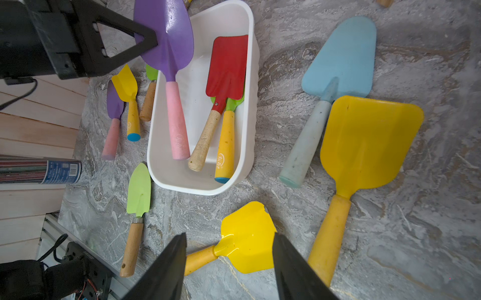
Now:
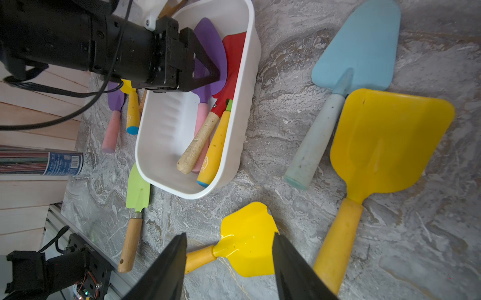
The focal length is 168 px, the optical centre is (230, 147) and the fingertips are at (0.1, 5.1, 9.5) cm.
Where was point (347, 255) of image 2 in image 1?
[338, 247]
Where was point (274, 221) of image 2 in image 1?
[271, 219]
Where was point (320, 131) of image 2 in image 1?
[311, 134]
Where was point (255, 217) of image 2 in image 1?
[253, 216]
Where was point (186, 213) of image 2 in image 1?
[186, 216]
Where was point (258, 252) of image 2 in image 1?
[257, 249]
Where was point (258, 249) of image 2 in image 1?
[257, 246]
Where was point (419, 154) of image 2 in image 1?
[396, 152]
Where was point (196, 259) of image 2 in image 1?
[198, 259]
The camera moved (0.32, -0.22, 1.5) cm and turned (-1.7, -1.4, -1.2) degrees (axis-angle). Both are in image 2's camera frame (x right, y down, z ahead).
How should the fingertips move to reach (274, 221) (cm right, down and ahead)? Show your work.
In image 1: (271, 219)
Lens distortion: small
Without the rotation = (271, 219) rotated by (1.7, 1.4, 1.2) degrees = (273, 214)
Shift in y = 214 - 221 = -7 px, too small to triangulate
Depth: about 20.9 cm
Right of the camera: about 5.4 cm
Down from the camera: about 8.6 cm
Offset = (right, down, depth) - fingertips = (5.4, 8.6, 20.9) - (0.1, 5.1, 9.5) = (5.3, 3.5, 11.4) cm
Would the fingertips close on that exact spot? no
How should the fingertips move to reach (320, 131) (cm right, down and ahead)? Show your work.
In image 1: (311, 134)
Lens distortion: small
Without the rotation = (311, 134) rotated by (1.7, 1.4, 1.2) degrees = (317, 131)
Shift in x = 317 - 320 = -3 px, too small to triangulate
Depth: about 17.4 cm
Right of the camera = (x - centre x) * depth / focal length = (320 - 230) * 17.4 / 168 = 9.3 cm
Down from the camera = (y - centre y) * depth / focal length = (131 - 147) * 17.4 / 168 = -1.7 cm
Offset = (right, down, depth) - fingertips = (9.3, -1.7, 17.4) - (0.1, 5.1, 9.5) = (9.2, -6.8, 7.9) cm
Would the fingertips close on that exact spot? no
